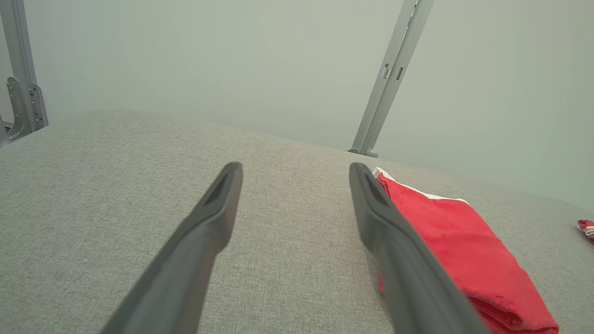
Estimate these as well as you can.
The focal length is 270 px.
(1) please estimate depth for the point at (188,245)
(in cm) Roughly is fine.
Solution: Estimated at 7 cm.
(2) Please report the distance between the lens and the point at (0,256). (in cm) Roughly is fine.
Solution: Roughly 19 cm from the viewpoint.
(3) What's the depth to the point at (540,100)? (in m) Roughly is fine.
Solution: The point at (540,100) sits about 0.78 m away.
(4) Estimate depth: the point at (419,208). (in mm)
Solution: Somewhere near 290 mm.
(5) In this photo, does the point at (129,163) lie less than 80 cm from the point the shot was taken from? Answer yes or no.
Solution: Yes.
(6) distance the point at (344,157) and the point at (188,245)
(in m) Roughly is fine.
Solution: That's roughly 0.43 m.
